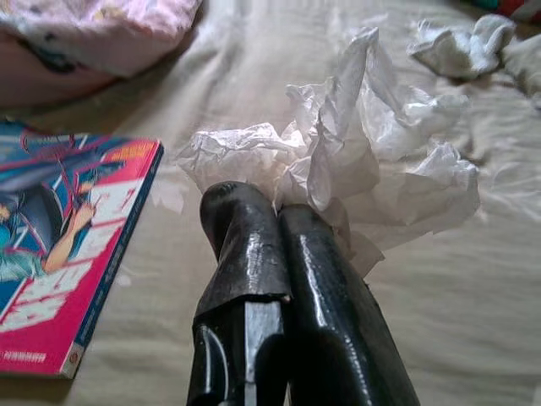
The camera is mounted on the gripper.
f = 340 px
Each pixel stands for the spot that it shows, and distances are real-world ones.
spatial distance the spot at pixel (532, 16) to the spot at pixel (188, 20)	61.1 cm
distance from camera to the spot at pixel (500, 359)	23.5 cm
which farther the spot at pixel (419, 224) or the spot at pixel (128, 217)	The spot at pixel (128, 217)
camera range to the spot at pixel (188, 20)	46.3 cm
farther-by the spot at pixel (532, 16) vs the spot at pixel (1, 242)	36.3 cm
depth of the spot at pixel (473, 144)	40.4 cm
Euclidean distance the spot at pixel (419, 224) to the spot at pixel (500, 359)	19.9 cm
line length the spot at pixel (473, 144) to the spot at pixel (128, 217)	39.1 cm
